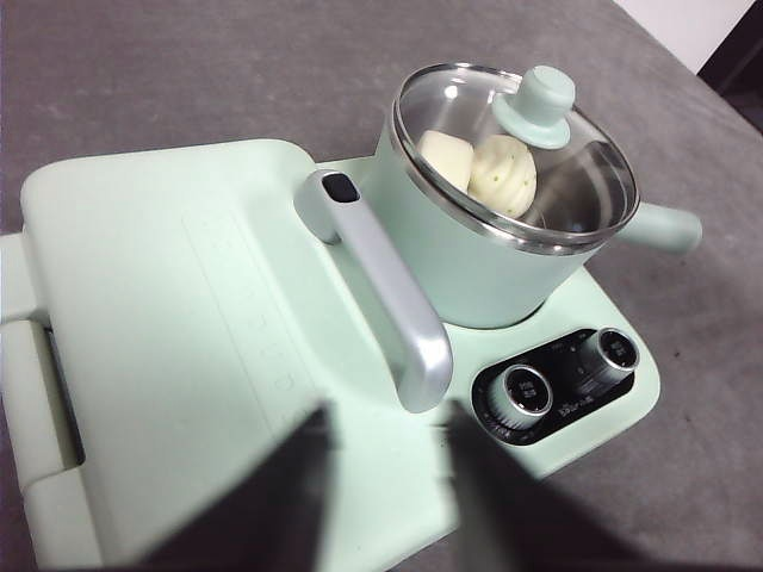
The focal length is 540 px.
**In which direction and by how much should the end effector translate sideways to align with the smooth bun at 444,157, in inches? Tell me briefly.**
1.3 inches right, roughly.

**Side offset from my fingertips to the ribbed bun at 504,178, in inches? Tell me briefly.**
2.8 inches right, approximately.

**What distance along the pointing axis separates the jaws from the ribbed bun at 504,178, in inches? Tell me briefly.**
9.0 inches more.

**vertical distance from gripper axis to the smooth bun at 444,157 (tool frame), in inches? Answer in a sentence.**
Offset is 1.2 inches up.

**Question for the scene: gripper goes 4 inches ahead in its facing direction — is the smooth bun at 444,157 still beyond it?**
yes

